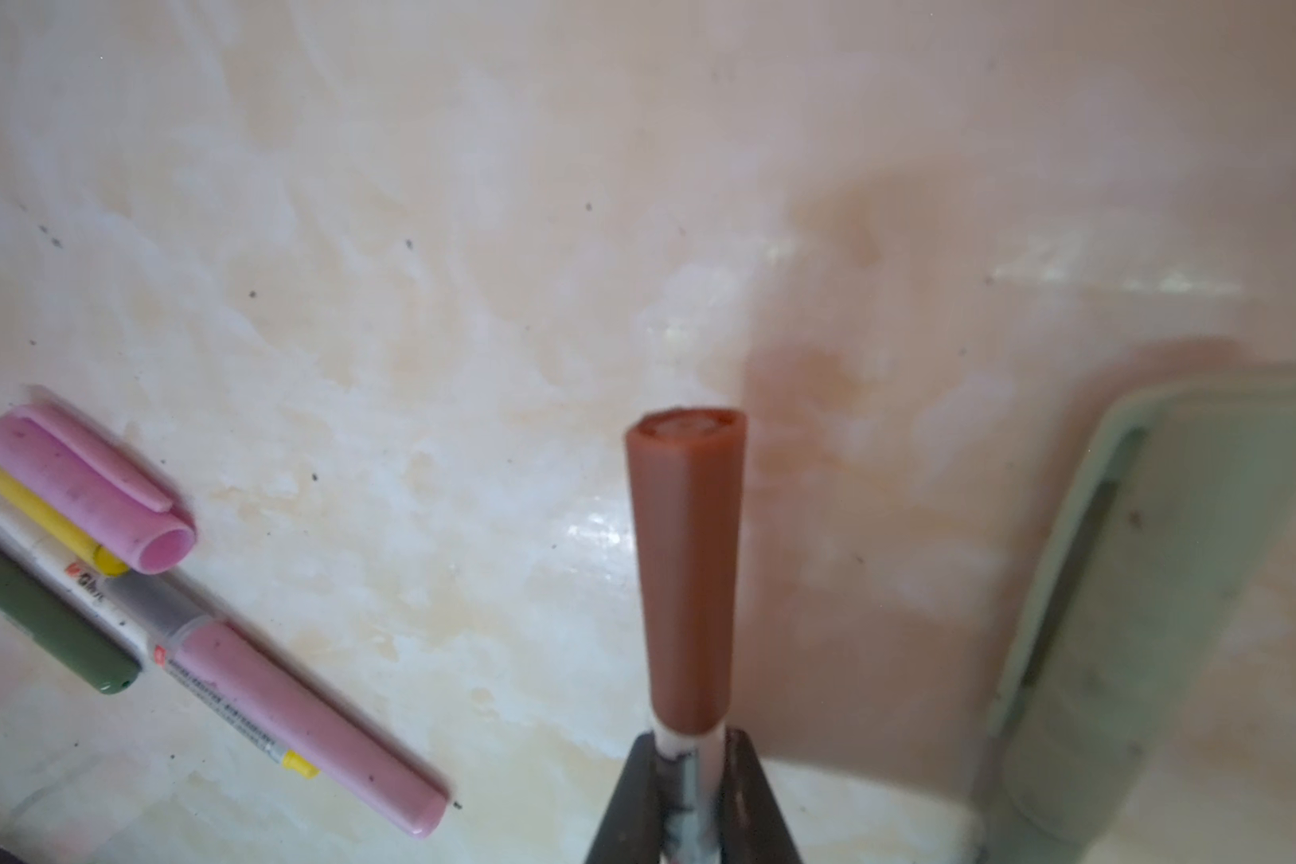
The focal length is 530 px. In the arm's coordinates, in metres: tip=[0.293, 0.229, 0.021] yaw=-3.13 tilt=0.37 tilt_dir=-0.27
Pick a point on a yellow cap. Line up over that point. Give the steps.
Yellow cap: at (99, 555)
Going straight down, the gripper lands at: (698, 720)
Error right in the picture ≈ -0.159 m
Error up in the picture ≈ 0.009 m
Picture right, in the arm's axes = (cos(yaw), sin(yaw)) = (cos(-3.13), sin(-3.13)) = (-1.000, -0.012)
Picture up, in the arm's axes = (-sin(yaw), cos(yaw)) = (0.012, -1.000)
Move = error right * picture right + error up * picture up = -0.159 * (-1.000, -0.012) + 0.009 * (0.012, -1.000) = (0.159, -0.007) m
Target = tip + move = (0.293, 0.229) + (0.159, -0.007) = (0.452, 0.222) m
Distance to move = sqrt(0.159^2 + (-0.007)^2) = 0.159 m
Lined up to begin with (within 0.02 m)? 0.159 >= 0.02, so no
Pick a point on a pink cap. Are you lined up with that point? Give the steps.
Pink cap: at (110, 502)
Going straight down, the gripper lands at: (698, 720)
Error right in the picture ≈ -0.147 m
Error up in the picture ≈ 0.025 m
Picture right, in the arm's axes = (cos(yaw), sin(yaw)) = (cos(-3.13), sin(-3.13)) = (-1.000, -0.012)
Picture up, in the arm's axes = (-sin(yaw), cos(yaw)) = (0.012, -1.000)
Move = error right * picture right + error up * picture up = -0.147 * (-1.000, -0.012) + 0.025 * (0.012, -1.000) = (0.147, -0.023) m
Target = tip + move = (0.293, 0.229) + (0.147, -0.023) = (0.440, 0.206) m
Distance to move = sqrt(0.147^2 + (-0.023)^2) = 0.149 m
Lined up (within 0.02 m)? 0.149 >= 0.02, so no
